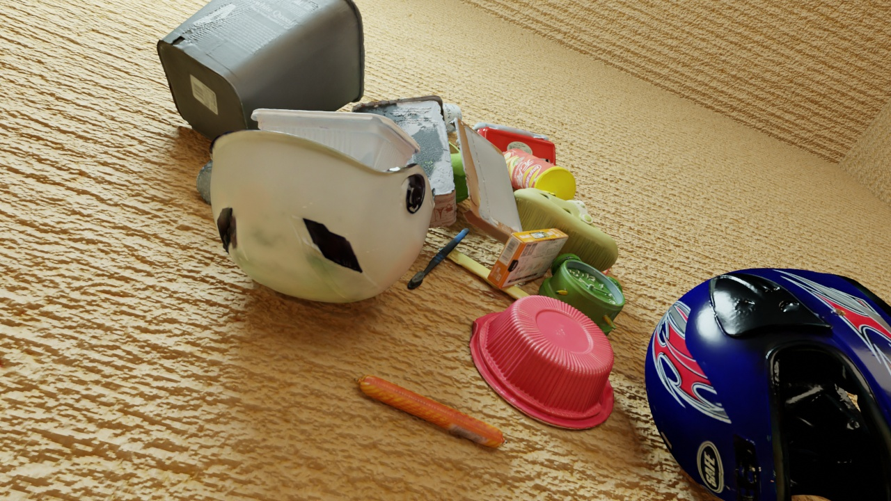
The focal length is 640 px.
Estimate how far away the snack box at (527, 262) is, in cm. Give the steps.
Opposite edges: (489, 282), (567, 235)
Actual size across the line of sight ≈ 12.8 cm
Size in the image = √((567 - 489)² + (282 - 235)²) = 91 px
Distance = focal length × actual size / size in the image = 640 × 12.8 / 91 = 90.0 cm
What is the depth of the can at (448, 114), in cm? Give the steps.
Opposite edges: (398, 102), (452, 131)
Actual size across the line of sight ≈ 12.3 cm
Size in the image = √((452 - 398)² + (131 - 102)²) = 61 px
Distance = focal length × actual size / size in the image = 640 × 12.3 / 61 = 129.0 cm
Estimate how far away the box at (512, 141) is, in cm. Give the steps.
Opposite edges: (472, 128), (555, 147)
Actual size across the line of sight ≈ 17.2 cm
Size in the image = √((555 - 472)² + (147 - 128)²) = 85 px
Distance = focal length × actual size / size in the image = 640 × 17.2 / 85 = 129.5 cm
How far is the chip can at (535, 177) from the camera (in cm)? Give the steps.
Opposite edges: (505, 160), (576, 190)
Actual size across the line of sight ≈ 13.4 cm
Size in the image = √((576 - 505)² + (190 - 160)²) = 77 px
Distance = focal length × actual size / size in the image = 640 × 13.4 / 77 = 111.4 cm
